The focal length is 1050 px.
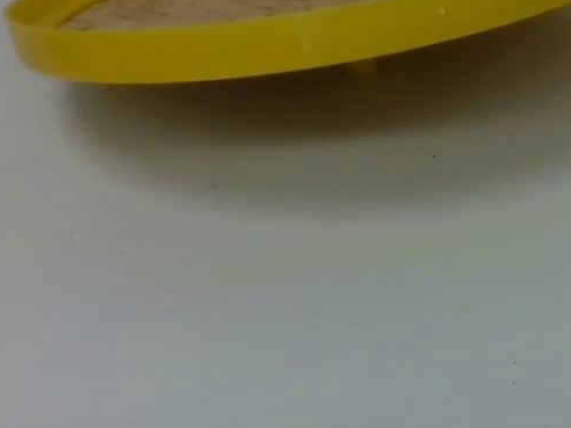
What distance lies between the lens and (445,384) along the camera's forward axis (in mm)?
290

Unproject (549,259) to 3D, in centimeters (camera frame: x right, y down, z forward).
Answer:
(8.4, 1.4, 32.7)

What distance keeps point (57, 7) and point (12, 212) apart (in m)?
0.115

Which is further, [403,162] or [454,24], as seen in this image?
[403,162]

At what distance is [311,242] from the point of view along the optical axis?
13.81 inches

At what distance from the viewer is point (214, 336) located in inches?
12.64

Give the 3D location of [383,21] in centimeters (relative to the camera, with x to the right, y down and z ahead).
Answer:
(2.8, -5.4, 29.8)

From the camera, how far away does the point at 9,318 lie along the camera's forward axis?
34.2 centimetres

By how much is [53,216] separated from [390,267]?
0.405 ft

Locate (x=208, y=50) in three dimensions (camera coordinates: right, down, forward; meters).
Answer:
(-0.022, -0.048, 0.317)

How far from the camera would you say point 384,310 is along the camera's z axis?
1.046ft

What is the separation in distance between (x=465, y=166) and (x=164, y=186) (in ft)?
0.356

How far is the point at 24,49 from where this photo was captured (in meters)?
0.378

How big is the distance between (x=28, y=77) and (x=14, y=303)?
146 millimetres

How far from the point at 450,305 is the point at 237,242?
0.079m

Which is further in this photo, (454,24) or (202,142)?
(202,142)

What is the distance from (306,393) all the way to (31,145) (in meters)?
0.177

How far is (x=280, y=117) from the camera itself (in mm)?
414

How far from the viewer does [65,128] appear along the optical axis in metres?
0.428

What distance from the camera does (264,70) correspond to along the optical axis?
1.019 ft
